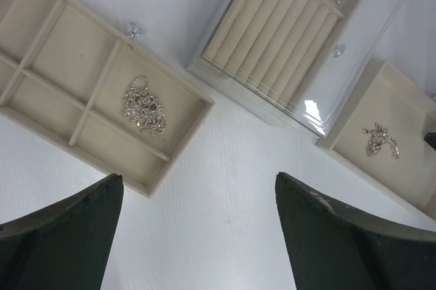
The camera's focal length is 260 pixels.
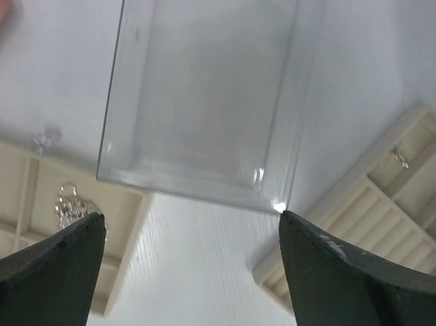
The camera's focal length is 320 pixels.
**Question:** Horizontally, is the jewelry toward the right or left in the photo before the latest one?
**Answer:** left

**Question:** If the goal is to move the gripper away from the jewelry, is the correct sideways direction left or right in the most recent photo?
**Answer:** right

